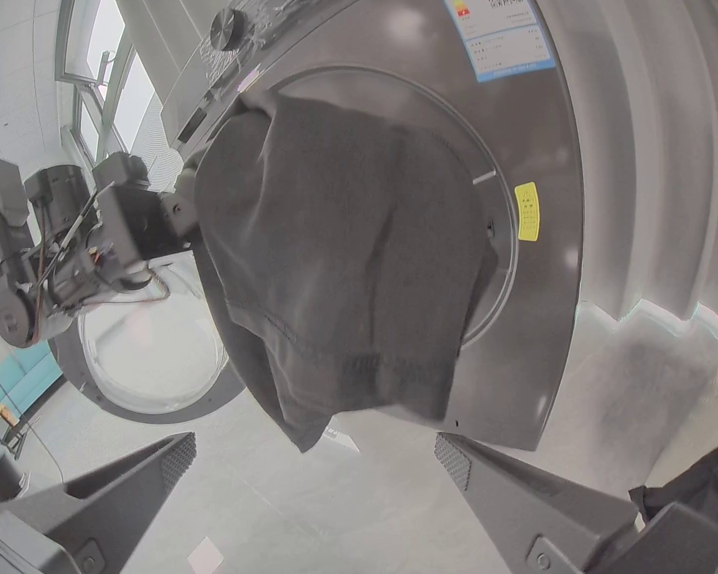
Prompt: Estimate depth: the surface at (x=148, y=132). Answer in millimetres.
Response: 1477 millimetres.

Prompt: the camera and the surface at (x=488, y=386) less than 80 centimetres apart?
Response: Yes.

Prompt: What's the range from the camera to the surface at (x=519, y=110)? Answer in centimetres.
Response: 17.8 centimetres.

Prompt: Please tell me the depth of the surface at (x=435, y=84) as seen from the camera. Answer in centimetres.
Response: 19.7 centimetres.

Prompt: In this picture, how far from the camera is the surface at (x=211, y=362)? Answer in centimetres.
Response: 42.6 centimetres.

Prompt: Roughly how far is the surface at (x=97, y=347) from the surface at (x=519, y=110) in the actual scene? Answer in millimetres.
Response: 650 millimetres.

